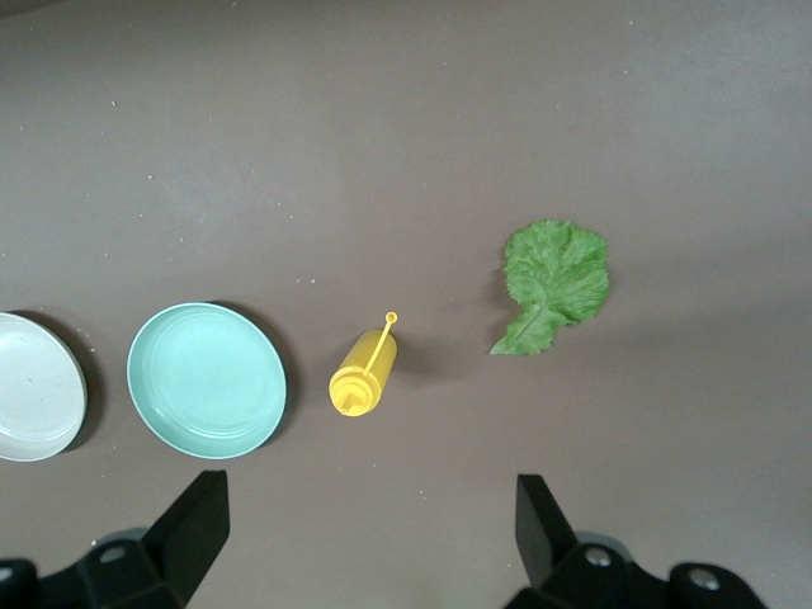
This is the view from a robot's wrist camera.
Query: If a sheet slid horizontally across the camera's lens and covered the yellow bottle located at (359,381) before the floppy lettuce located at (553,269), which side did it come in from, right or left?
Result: left
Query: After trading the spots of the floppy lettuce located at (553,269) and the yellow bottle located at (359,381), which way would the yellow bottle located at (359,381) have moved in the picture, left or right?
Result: right
